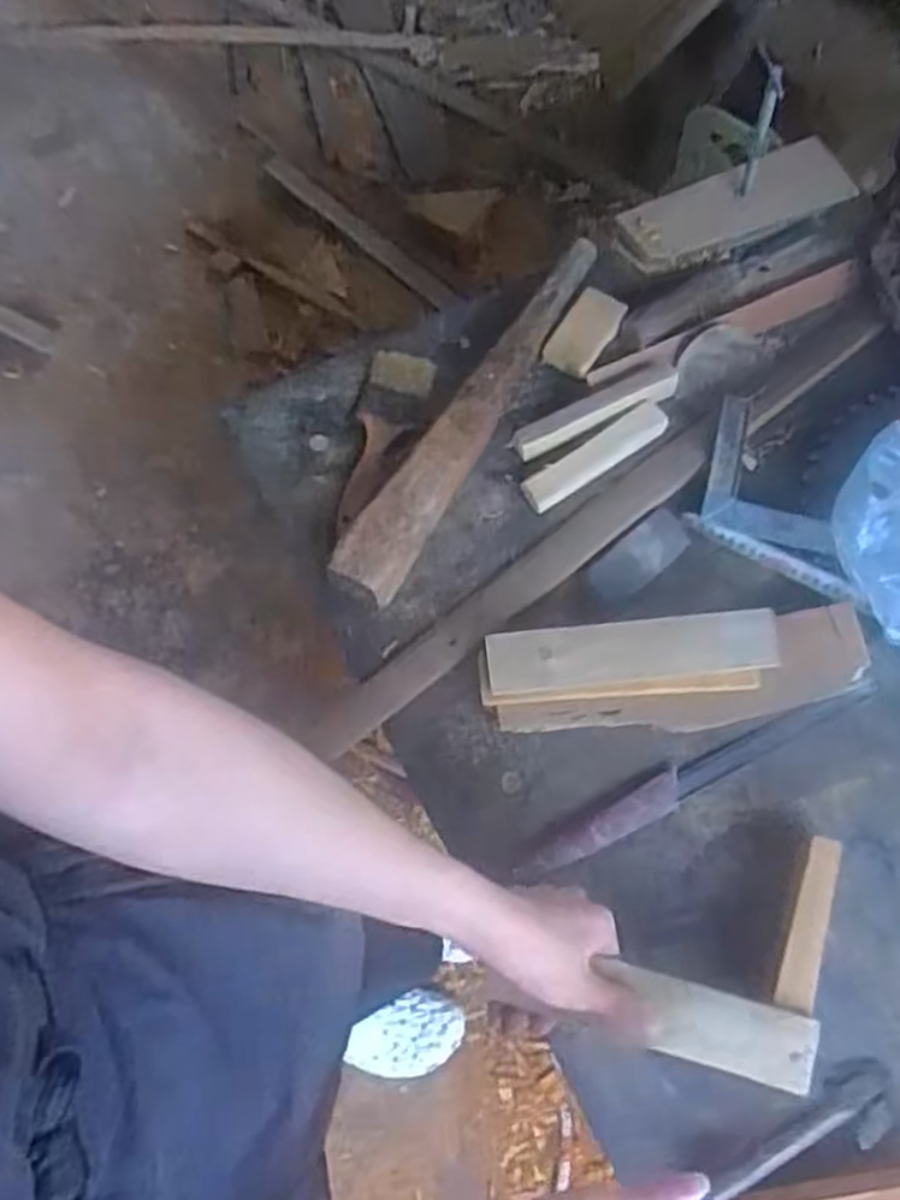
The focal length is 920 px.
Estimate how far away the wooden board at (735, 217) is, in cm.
92.7
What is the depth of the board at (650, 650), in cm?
72.5
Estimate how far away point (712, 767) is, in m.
0.728
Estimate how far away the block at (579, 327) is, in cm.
86.7
